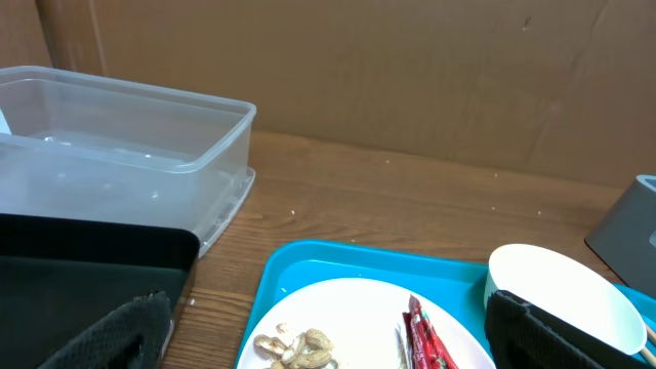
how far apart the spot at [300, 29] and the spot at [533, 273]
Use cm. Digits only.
46.5
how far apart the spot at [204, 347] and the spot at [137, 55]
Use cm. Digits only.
53.1
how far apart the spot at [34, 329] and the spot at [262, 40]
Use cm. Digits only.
46.9
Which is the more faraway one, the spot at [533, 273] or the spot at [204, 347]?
spot at [533, 273]
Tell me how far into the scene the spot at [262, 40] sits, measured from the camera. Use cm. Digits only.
54.3
